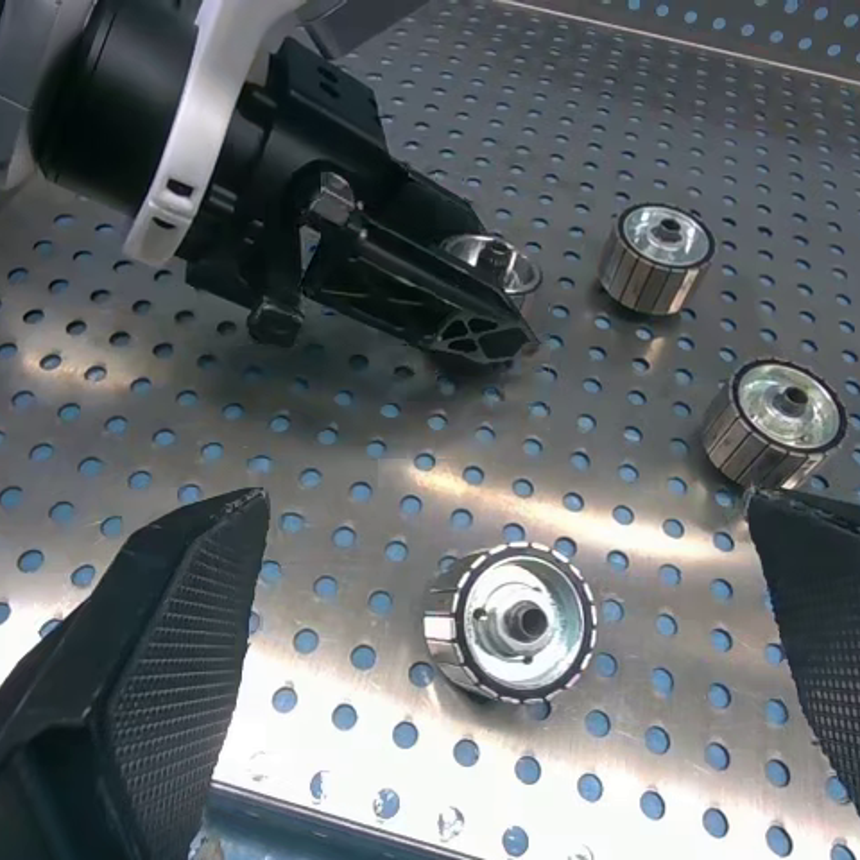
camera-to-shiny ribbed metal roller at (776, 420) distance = 22 cm
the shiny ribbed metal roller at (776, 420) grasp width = 4 cm
